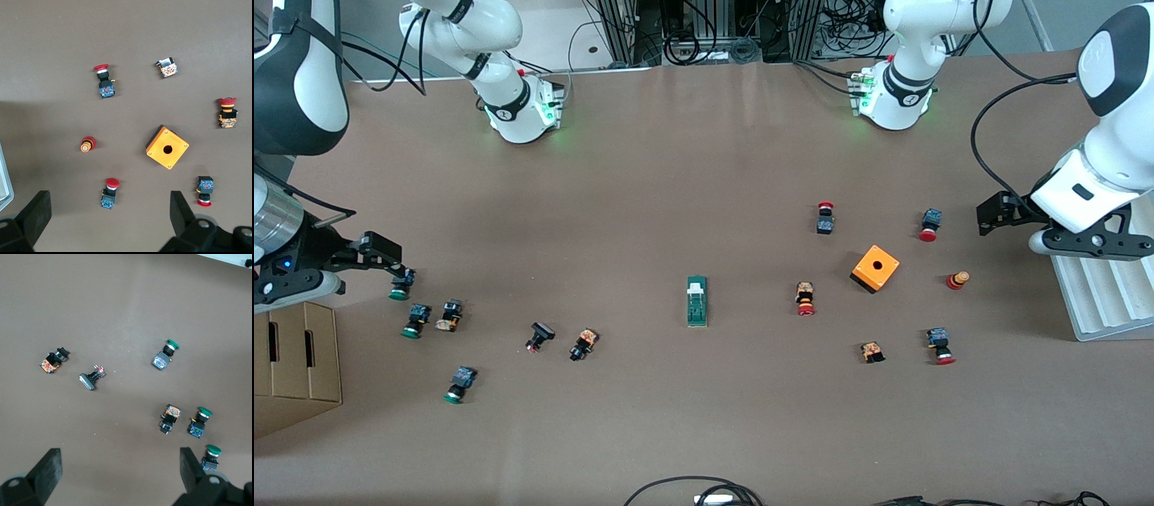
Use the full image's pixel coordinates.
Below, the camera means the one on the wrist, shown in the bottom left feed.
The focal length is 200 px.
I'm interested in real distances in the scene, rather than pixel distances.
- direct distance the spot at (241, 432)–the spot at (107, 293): 53.2 cm.
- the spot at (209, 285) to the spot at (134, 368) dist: 29.9 cm.
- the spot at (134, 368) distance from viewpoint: 55.3 cm.
